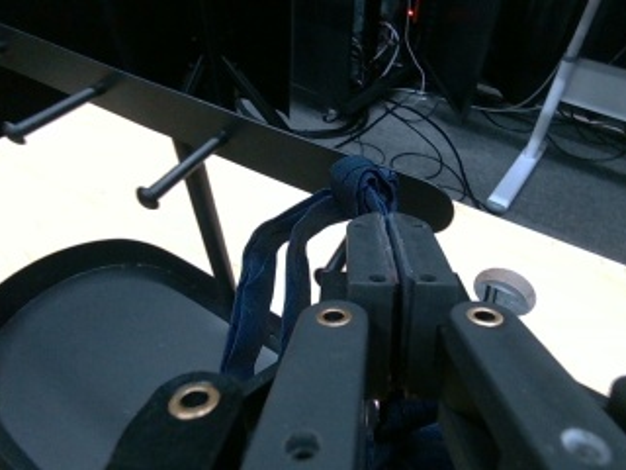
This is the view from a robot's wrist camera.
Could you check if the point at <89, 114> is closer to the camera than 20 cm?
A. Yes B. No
B

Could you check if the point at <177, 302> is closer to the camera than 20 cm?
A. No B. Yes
A

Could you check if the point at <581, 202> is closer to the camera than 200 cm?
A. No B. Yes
B

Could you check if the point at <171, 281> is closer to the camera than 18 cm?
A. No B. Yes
A

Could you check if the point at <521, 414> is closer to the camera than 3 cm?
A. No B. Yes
A

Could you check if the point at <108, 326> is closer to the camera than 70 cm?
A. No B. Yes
B

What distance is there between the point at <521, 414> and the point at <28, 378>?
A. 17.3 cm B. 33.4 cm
B

